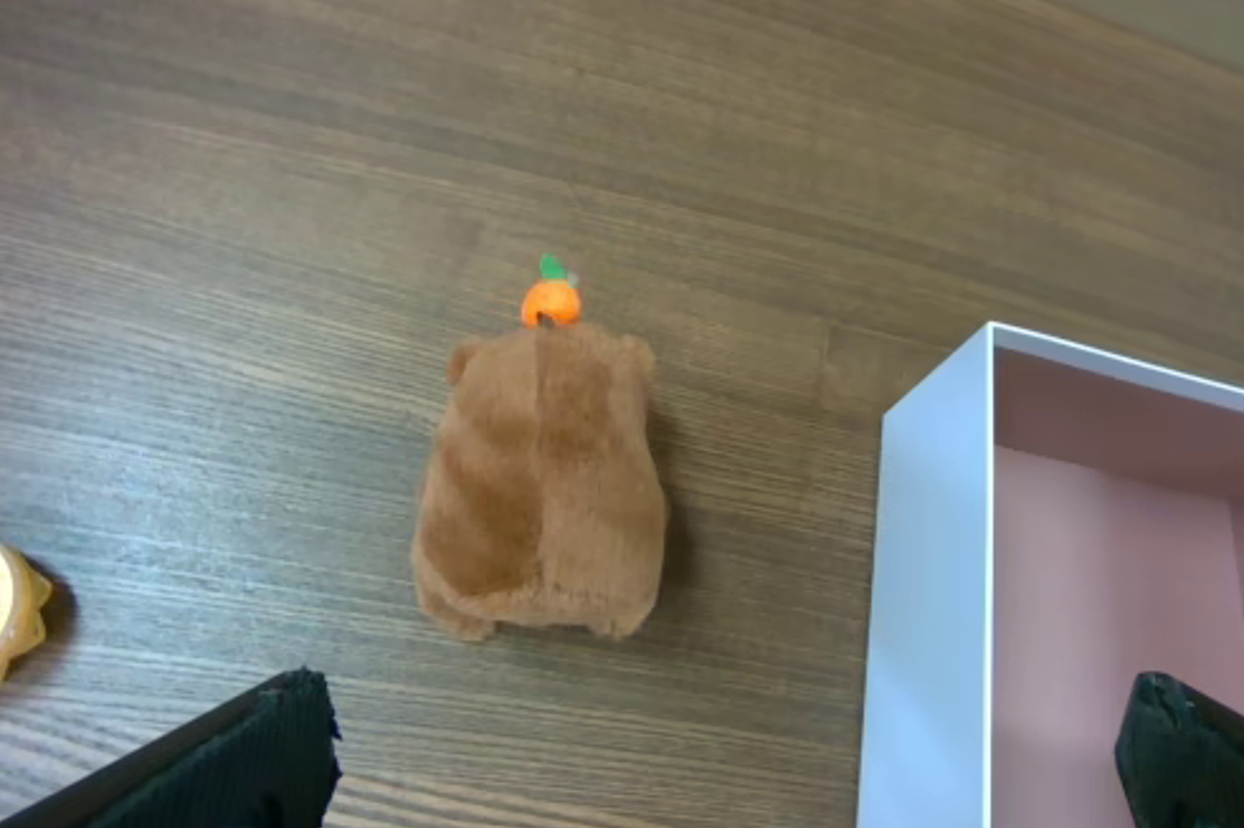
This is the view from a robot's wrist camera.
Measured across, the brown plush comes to 70 millimetres.
